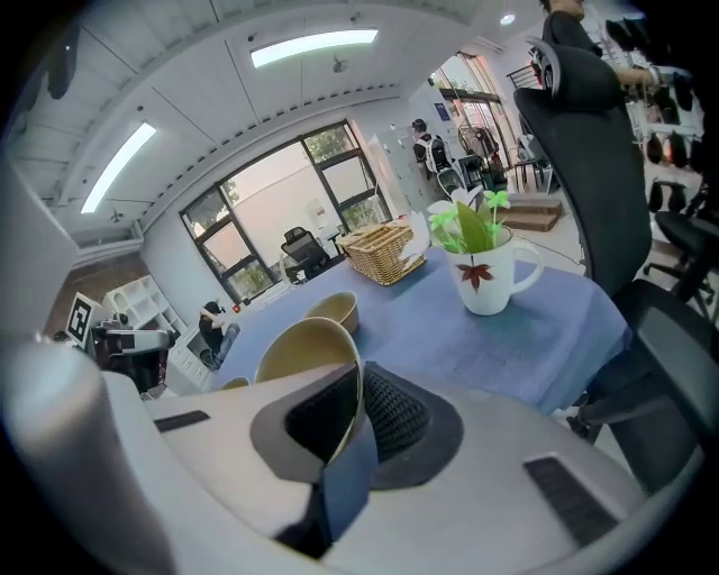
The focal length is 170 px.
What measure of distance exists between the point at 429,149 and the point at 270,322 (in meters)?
2.70

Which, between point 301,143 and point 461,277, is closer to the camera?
point 461,277

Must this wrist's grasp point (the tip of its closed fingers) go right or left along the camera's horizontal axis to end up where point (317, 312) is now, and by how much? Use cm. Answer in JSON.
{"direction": "left", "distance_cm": 8.6}

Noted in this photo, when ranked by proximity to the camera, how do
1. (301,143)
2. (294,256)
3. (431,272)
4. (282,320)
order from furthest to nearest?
1. (301,143)
2. (294,256)
3. (282,320)
4. (431,272)

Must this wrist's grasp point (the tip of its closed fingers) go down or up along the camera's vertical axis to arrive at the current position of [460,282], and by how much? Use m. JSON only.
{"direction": "up", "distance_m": 0.053}

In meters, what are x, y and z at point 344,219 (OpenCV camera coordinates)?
(-0.374, -1.205, 3.122)

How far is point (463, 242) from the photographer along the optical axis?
0.16m

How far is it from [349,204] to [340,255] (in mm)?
1340

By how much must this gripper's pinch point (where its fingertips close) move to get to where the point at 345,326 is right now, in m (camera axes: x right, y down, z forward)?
(-0.021, 0.013, 0.143)

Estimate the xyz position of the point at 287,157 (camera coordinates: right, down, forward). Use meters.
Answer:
(-1.387, -2.251, 2.497)

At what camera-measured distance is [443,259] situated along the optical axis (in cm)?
35.8

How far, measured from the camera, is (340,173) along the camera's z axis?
9.456 feet

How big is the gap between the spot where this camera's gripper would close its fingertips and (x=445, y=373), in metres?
0.12

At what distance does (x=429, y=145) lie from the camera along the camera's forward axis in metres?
1.87

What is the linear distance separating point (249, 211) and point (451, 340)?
351.9cm

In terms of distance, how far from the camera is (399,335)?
0.24 metres

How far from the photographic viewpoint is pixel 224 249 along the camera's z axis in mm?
2639

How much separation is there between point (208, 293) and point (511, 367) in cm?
389.0

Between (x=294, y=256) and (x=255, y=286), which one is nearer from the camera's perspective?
(x=294, y=256)

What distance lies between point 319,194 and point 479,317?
3.29 metres

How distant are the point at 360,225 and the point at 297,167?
5.300ft

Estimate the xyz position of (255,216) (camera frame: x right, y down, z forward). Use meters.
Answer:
(-1.968, -1.203, 2.658)

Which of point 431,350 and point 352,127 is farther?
point 352,127

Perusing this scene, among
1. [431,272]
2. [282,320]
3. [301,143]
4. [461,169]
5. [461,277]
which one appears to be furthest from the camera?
[461,169]

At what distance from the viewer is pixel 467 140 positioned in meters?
2.67

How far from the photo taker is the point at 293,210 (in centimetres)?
282.9

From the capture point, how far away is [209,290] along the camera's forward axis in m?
2.52
